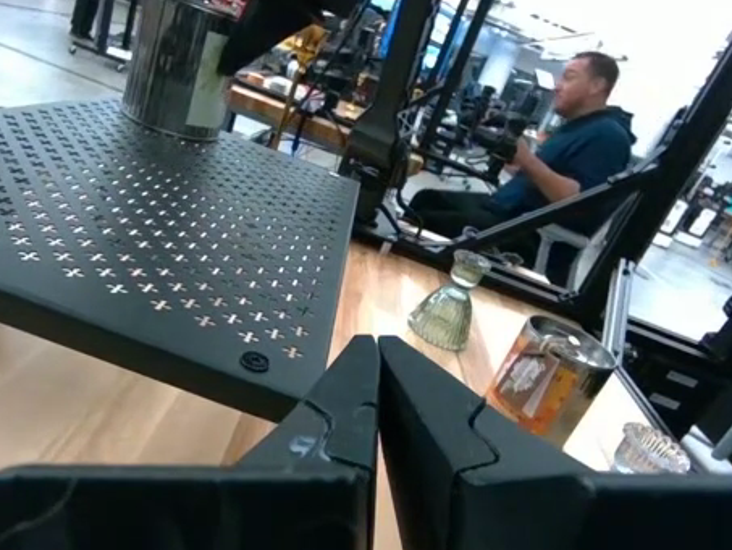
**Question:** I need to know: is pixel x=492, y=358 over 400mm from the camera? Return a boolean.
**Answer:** true

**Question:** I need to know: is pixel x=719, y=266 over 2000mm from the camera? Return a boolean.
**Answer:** true

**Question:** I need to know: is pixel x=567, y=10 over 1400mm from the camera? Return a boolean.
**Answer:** true

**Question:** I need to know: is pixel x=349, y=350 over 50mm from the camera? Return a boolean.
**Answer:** true

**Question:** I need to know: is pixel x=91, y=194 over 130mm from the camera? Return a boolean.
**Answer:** true

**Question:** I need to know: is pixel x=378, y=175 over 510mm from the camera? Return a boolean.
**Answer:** true

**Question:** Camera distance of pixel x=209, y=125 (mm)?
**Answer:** 374mm

